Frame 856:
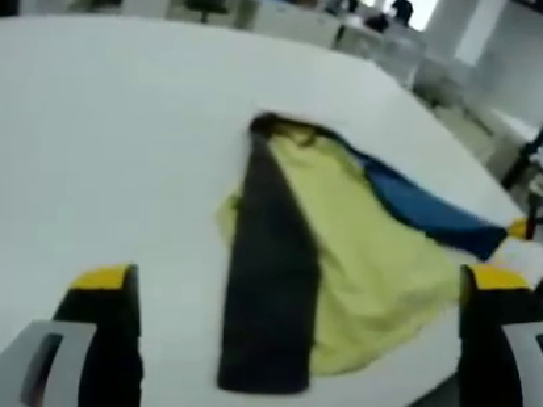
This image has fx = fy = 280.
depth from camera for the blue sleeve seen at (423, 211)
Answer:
about 0.45 m
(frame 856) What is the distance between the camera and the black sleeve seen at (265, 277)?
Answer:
about 0.31 m
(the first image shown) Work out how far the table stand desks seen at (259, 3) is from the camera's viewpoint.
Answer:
about 1.91 m
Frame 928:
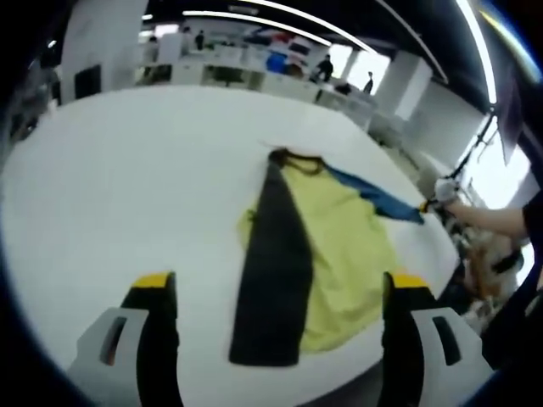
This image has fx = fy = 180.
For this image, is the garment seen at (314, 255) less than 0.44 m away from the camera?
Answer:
yep
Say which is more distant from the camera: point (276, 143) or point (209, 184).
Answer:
point (276, 143)
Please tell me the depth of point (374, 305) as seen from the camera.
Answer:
about 0.24 m
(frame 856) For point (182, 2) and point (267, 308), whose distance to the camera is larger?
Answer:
point (182, 2)
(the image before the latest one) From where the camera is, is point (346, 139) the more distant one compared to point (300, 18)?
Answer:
nope
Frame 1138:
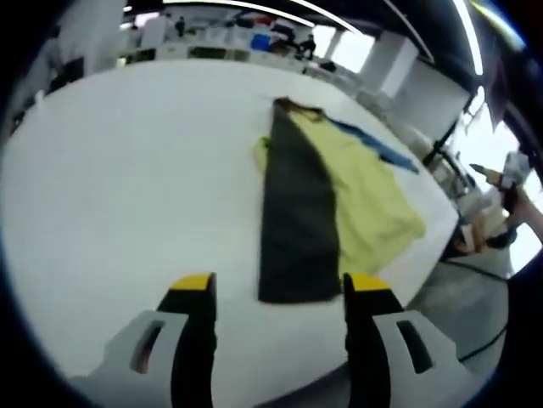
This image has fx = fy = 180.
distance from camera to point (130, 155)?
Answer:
about 0.20 m
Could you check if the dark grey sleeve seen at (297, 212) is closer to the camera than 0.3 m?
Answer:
yep
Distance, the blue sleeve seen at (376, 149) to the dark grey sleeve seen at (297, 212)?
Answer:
about 0.41 m
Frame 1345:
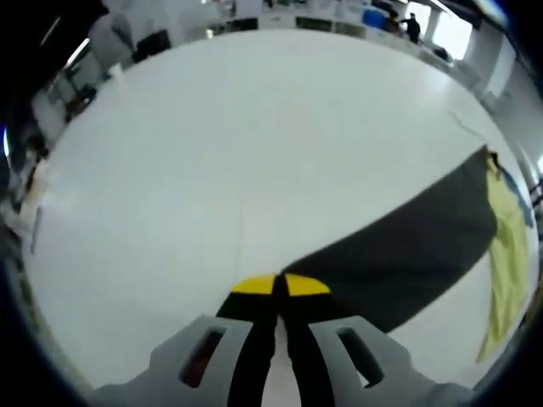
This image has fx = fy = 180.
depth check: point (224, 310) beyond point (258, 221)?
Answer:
nope
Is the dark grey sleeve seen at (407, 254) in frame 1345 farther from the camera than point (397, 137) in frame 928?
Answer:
nope
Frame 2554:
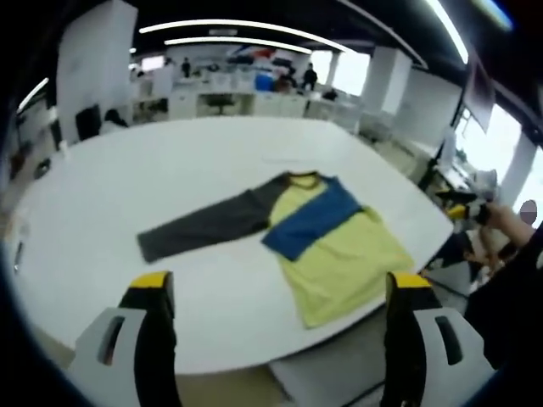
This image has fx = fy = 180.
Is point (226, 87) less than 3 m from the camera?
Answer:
yep
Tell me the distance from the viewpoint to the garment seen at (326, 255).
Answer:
about 0.38 m
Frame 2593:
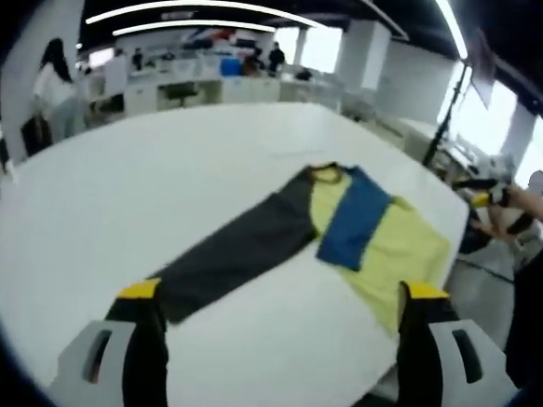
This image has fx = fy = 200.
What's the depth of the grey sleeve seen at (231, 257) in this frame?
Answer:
about 0.31 m
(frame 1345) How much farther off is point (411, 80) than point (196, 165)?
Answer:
about 0.13 m
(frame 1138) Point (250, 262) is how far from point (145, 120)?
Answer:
about 0.32 m
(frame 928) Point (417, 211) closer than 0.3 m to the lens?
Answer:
nope
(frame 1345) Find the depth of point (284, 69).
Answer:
about 0.27 m
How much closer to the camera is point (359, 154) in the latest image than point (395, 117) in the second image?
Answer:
2.11 m
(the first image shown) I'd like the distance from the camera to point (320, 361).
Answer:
about 0.26 m
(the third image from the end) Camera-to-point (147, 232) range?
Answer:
about 0.14 m
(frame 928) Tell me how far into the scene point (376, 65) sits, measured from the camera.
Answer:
about 4.17 m
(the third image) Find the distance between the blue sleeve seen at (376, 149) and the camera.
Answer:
about 0.47 m
